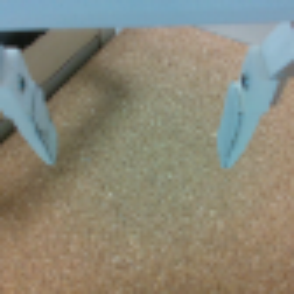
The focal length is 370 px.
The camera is 33 cm above the work surface.
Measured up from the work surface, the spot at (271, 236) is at 0 cm.
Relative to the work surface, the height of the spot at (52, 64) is 2 cm.
